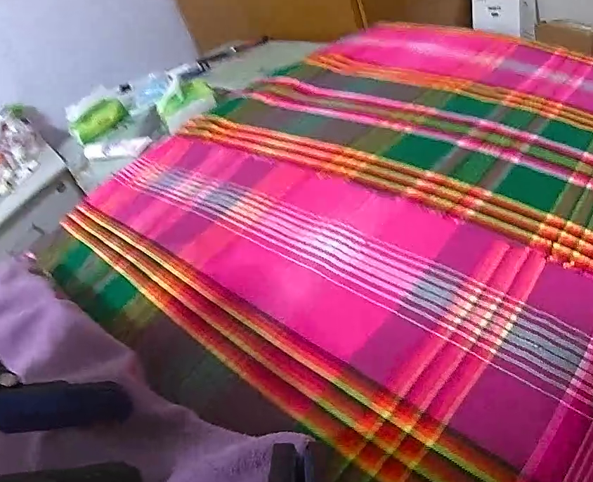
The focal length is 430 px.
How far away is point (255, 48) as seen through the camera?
105.6 centimetres

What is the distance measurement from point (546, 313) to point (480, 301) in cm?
3.0

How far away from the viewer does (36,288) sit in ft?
0.751

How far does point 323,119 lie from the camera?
1.108 feet

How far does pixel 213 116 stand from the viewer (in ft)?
1.286

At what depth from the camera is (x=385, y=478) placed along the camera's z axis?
0.133 metres

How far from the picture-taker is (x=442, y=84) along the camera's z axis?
0.340 m

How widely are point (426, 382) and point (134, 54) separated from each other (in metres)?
1.549

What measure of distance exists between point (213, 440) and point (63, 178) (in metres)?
0.969

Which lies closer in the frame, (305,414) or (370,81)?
(305,414)

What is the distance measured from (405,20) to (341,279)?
98.6cm

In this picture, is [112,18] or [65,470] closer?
[65,470]

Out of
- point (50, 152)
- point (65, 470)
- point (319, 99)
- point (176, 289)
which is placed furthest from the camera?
point (50, 152)

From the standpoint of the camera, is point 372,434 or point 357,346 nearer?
point 372,434

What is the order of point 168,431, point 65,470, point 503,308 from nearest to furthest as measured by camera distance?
point 65,470 → point 168,431 → point 503,308

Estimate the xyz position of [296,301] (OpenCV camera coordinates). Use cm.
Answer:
(0.0, 2.9, 20.6)

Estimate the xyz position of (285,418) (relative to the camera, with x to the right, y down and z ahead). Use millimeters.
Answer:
(-4, 70, 162)

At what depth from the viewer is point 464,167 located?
24.9 centimetres

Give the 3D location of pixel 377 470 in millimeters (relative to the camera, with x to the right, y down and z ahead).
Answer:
(29, 80, 135)

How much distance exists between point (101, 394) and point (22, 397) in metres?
0.031

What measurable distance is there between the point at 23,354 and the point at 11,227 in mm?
875

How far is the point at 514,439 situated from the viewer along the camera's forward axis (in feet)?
0.421

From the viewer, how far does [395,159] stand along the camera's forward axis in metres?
0.271
